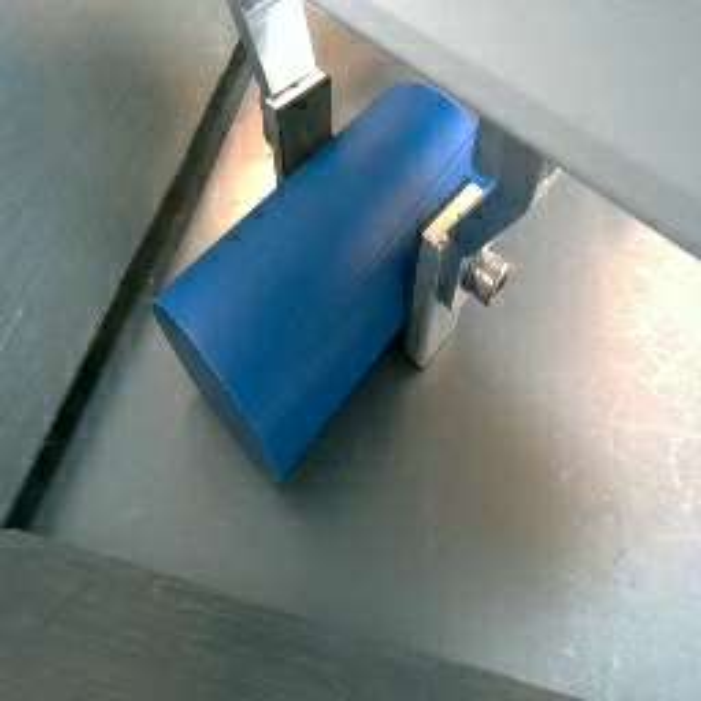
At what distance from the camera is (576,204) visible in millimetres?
165

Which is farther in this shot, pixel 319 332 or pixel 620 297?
pixel 620 297

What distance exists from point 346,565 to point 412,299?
0.066 metres

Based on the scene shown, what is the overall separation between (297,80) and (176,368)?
0.084 m

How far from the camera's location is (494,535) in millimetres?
111

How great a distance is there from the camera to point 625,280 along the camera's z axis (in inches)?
5.81

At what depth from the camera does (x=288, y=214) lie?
13.0 centimetres

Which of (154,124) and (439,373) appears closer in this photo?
(439,373)

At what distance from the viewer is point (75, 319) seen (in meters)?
0.131

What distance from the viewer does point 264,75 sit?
137mm

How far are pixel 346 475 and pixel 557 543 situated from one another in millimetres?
57

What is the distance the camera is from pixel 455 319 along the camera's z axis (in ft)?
0.442

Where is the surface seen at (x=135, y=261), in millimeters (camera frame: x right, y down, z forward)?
(-73, -24, 151)

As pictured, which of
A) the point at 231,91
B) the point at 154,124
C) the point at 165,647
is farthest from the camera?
the point at 231,91

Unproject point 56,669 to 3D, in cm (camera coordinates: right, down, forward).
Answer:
(-5.0, 4.2, 7.4)

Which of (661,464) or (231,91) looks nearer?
(661,464)

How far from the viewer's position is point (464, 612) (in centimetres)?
10.4

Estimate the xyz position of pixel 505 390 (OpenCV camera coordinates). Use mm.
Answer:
(50, 9, 131)

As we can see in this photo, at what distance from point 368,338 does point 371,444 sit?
0.083ft

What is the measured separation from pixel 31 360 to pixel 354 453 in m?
0.095

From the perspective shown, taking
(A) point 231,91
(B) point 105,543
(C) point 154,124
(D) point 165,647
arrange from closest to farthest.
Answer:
(D) point 165,647 → (B) point 105,543 → (C) point 154,124 → (A) point 231,91

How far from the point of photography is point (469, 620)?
0.103 metres

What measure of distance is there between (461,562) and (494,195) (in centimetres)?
6.9
